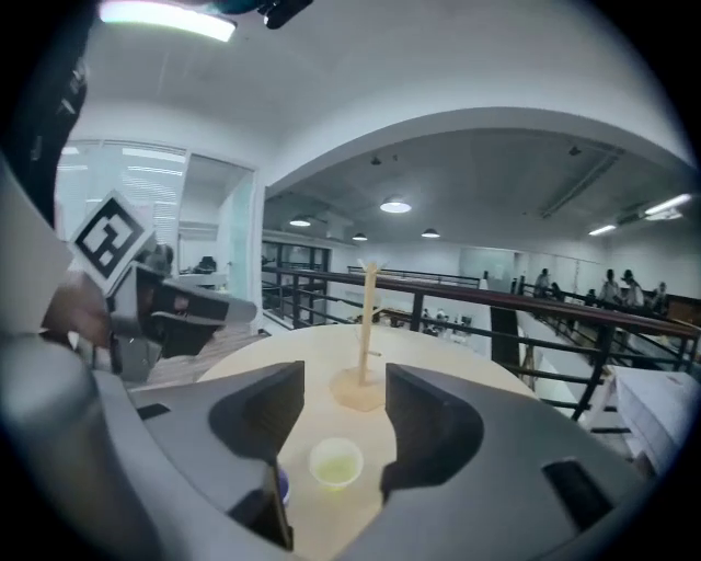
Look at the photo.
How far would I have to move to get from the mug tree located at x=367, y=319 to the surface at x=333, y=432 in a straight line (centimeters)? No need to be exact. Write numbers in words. Twenty-five centimetres
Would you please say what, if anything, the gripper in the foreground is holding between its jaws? Nothing; its jaws are open.
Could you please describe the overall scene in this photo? A gripper with open jaws reaches over a pale round table that holds a wooden stand with pegs and a small pale-green round item. Another gripper with a black-and-white square marker is visible on the left. Beyond the table, a dark railing overlooks a bright indoor space with ceiling lights, and several people are in the background on the right.
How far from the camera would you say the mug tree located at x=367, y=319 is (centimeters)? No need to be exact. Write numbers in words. Thirty-seven centimetres
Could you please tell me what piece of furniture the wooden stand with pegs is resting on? A round, light-coloured table.
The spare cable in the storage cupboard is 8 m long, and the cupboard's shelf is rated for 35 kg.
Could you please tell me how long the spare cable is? 8 m
